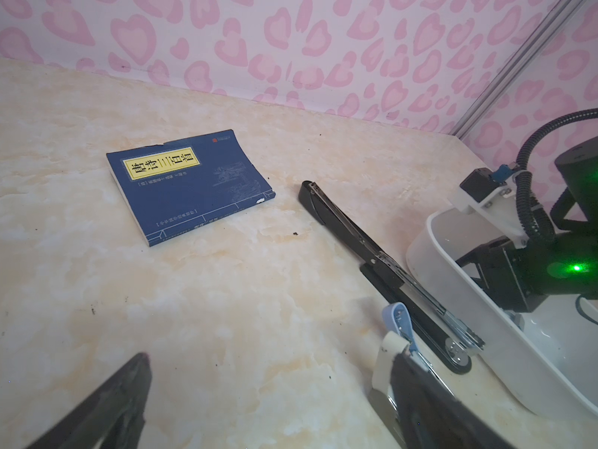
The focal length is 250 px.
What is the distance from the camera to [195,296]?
0.802ft

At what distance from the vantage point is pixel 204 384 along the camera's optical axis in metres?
0.20

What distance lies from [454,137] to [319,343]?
2.614 feet

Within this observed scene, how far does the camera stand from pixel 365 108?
0.70m

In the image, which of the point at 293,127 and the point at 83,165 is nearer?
the point at 83,165

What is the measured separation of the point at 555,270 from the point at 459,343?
0.11 meters

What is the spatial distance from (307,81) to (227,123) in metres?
0.24

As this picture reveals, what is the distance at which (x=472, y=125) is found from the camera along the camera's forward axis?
836 mm

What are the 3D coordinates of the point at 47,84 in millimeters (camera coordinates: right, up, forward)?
(-396, 206, 347)

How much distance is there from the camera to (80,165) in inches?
11.20

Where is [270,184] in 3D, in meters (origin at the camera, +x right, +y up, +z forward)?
(-0.048, 0.059, 0.391)

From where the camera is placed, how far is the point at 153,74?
46.8cm

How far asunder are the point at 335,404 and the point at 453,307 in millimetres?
193

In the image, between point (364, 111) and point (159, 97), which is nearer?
point (159, 97)

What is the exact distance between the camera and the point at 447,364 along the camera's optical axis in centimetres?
30.7

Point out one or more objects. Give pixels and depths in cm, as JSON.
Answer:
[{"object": "blue book", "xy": [190, 182], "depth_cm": 31.7}, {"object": "long black stapler", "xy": [357, 236], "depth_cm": 34.9}]

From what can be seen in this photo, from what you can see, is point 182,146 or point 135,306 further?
point 182,146

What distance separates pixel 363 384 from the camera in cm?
25.8
